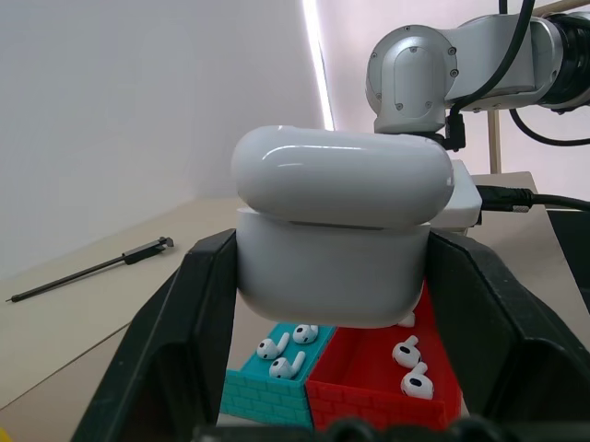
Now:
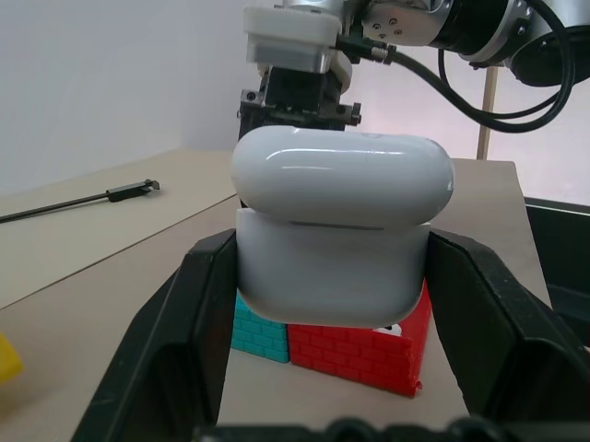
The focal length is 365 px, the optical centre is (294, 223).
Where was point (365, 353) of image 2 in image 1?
[395, 419]
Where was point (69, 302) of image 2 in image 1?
[85, 382]
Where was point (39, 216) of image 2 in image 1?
[58, 288]
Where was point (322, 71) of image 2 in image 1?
moved
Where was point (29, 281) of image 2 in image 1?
[47, 361]
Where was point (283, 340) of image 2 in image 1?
[305, 409]
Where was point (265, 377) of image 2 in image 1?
out of view
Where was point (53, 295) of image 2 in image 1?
[70, 375]
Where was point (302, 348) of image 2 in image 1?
[326, 418]
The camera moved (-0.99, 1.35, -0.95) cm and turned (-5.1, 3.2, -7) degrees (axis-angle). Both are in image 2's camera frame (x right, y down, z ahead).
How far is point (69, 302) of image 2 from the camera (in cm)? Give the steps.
Match in image 1: (85, 382)
Lens distortion: small
With the camera's turn undone = (85, 382) rotated by (5.1, -3.2, 7) degrees = (48, 322)
Parallax in x = 48 − 69 = -21 px
Pixels from centre = 48 − 294 = -246 px
Depth = (focal length × move right − pixels from centre × move ahead) / parallax = (365 × (-0.99) − (-246) × (-0.95)) / (-21) = (-361.35 − 233.7) / (-21) = -595.05 / (-21) = 28.3 cm
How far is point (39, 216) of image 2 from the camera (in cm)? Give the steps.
Match in image 1: (58, 288)
Lens distortion: small
With the camera's turn undone = (58, 288) rotated by (5.1, -3.2, 7) degrees = (26, 226)
Parallax in x = 26 − 39 = -13 px
Pixels from centre = 26 − 294 = -268 px
Depth = (focal length × move right − pixels from centre × move ahead) / parallax = (365 × (-0.99) − (-268) × (-0.95)) / (-13) = (-361.35 − 254.6) / (-13) = -615.95 / (-13) = 47.4 cm
